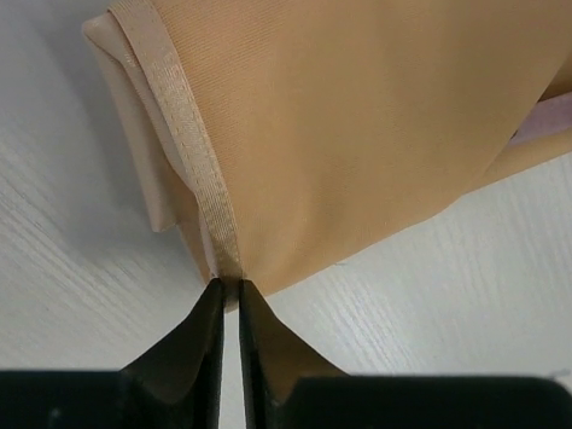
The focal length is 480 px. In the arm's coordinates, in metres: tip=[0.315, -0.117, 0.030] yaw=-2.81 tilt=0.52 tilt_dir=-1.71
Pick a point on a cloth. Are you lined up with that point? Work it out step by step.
Cloth: at (315, 93)
Spot straight below the gripper: (216, 264)
Offset right in the image ≈ 0.027 m
Offset up in the image ≈ 0.059 m
Image right, in the arm's axes = (cos(yaw), sin(yaw)) = (cos(-2.81), sin(-2.81)) = (-0.946, -0.326)
Image up, in the arm's axes = (-sin(yaw), cos(yaw)) = (0.326, -0.946)
Move = offset right × image right + offset up × image up = 0.027 × (-0.946, -0.326) + 0.059 × (0.326, -0.946) = (-0.006, -0.065) m
New position = tip + move = (0.315, -0.117) + (-0.006, -0.065) = (0.309, -0.182) m
Distance to move = √((-0.006)² + (-0.065)²) = 0.065 m
Lined up (within 0.02 m)? 0.065 ≥ 0.02, so no
